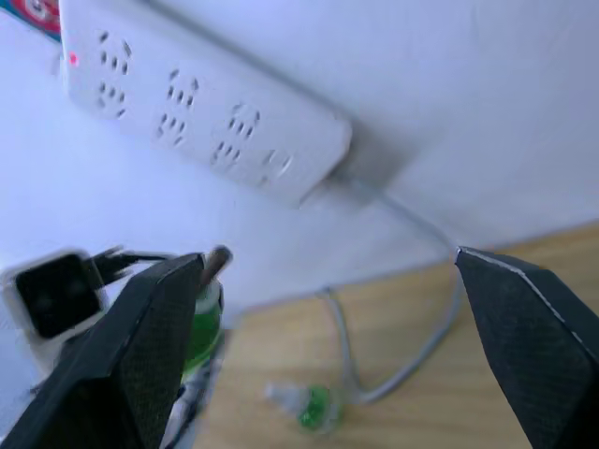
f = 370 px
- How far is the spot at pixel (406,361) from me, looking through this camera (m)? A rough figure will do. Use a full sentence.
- From the viewpoint of this photo, the spot at pixel (406,361) is 0.34 meters away.
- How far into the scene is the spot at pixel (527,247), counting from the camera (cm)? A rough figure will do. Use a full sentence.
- In this image, the depth of the spot at pixel (527,247) is roughly 31 centimeters.
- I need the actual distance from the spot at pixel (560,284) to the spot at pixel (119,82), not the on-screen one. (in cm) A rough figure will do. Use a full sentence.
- Measured in 3D, the distance from the spot at pixel (560,284) to the spot at pixel (119,82) is 28 centimeters.
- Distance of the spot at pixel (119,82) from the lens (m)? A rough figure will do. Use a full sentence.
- In this image, the depth of the spot at pixel (119,82) is roughly 0.25 meters.
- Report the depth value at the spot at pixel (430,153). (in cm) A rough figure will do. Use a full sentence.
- The spot at pixel (430,153) is at a depth of 29 centimeters.
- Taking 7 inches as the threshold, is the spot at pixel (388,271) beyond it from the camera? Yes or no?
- yes
